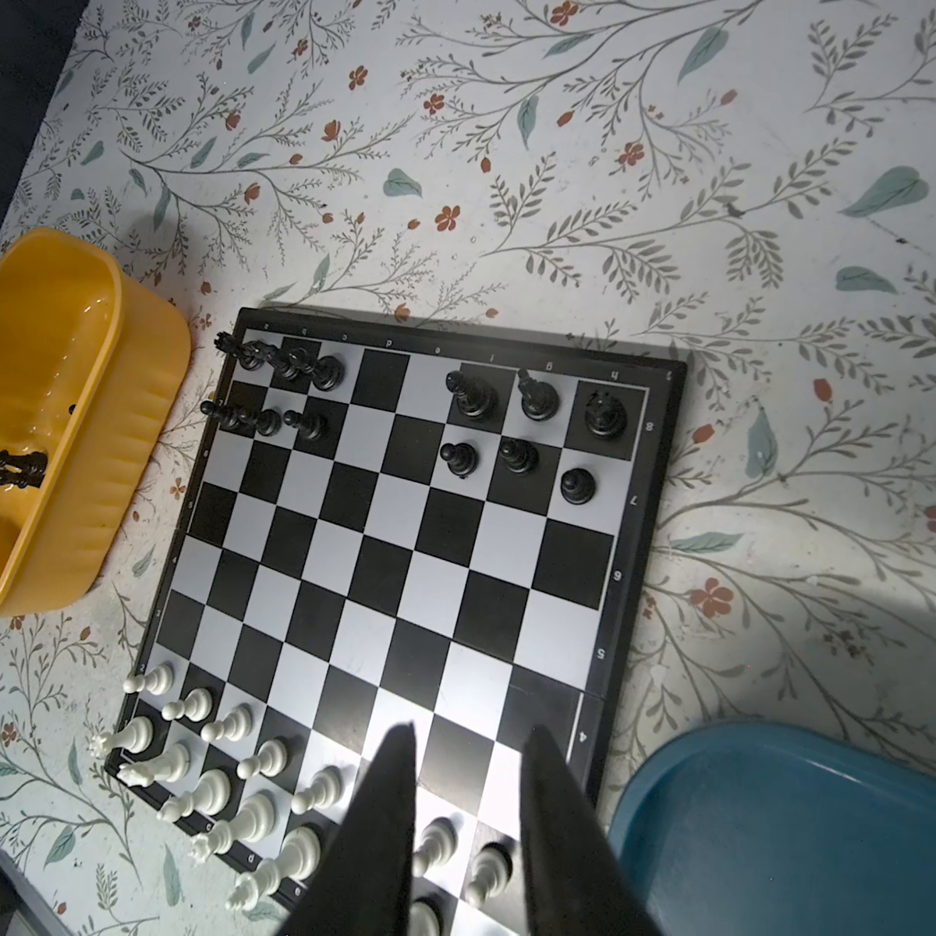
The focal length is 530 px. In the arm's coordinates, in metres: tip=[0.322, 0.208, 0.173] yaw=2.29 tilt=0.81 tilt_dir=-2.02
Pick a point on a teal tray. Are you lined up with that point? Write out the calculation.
Teal tray: at (883, 827)
Going straight down, the gripper lands at: (593, 668)
Error right in the picture ≈ 0.098 m
Error up in the picture ≈ -0.049 m
Picture right, in the arm's axes = (cos(yaw), sin(yaw)) = (cos(2.29), sin(2.29)) = (-0.659, 0.752)
Picture up, in the arm's axes = (-sin(yaw), cos(yaw)) = (-0.752, -0.659)
Move = error right × picture right + error up × picture up = 0.098 × (-0.659, 0.752) + (-0.049) × (-0.752, -0.659) = (-0.028, 0.106) m
New position = tip + move = (0.322, 0.208) + (-0.028, 0.106) = (0.294, 0.314) m
Distance to move = √((-0.028)² + 0.106²) = 0.110 m
Lined up (within 0.02 m)? 0.110 ≥ 0.02, so no
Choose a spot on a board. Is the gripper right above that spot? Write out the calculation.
Board: at (395, 551)
Going straight down, the gripper lands at: (593, 668)
Error right in the picture ≈ -0.098 m
Error up in the picture ≈ 0.051 m
Picture right, in the arm's axes = (cos(yaw), sin(yaw)) = (cos(2.29), sin(2.29)) = (-0.659, 0.752)
Picture up, in the arm's axes = (-sin(yaw), cos(yaw)) = (-0.752, -0.659)
Move = error right × picture right + error up × picture up = -0.098 × (-0.659, 0.752) + 0.051 × (-0.752, -0.659) = (0.026, -0.107) m
New position = tip + move = (0.322, 0.208) + (0.026, -0.107) = (0.348, 0.101) m
Distance to move = √(0.026² + (-0.107)²) = 0.110 m
Lined up (within 0.02 m)? 0.110 ≥ 0.02, so no
